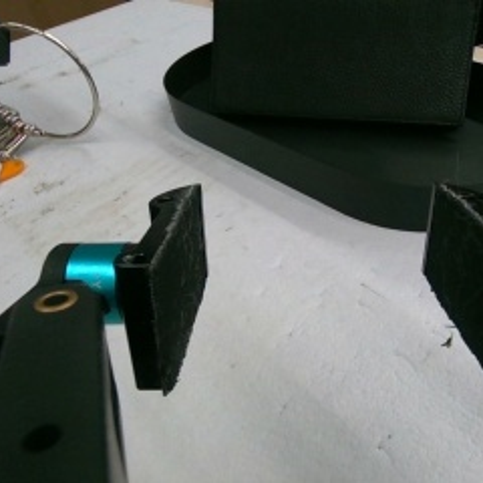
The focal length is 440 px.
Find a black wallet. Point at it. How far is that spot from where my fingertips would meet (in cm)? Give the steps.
Where the fingertips would meet: at (316, 266), depth: about 11.2 cm
Black wallet: at (320, 59), depth: about 30.3 cm
Ahead = object depth - fingertip depth = 30.3 - 11.2 = 19.1 cm
Right of the fingertips: about 1.9 cm
Down from the fingertips: about -13.3 cm
Total distance = sqrt(ahead^2 + right^2 + down^2) = sqrt(19.1^2 + 1.9^2 + (-13.3)^2) = 23.4 cm
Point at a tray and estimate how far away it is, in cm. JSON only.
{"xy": [477, 159], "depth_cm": 27.1}
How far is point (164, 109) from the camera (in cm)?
37.1
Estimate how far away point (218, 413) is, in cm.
16.8
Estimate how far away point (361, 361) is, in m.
0.178
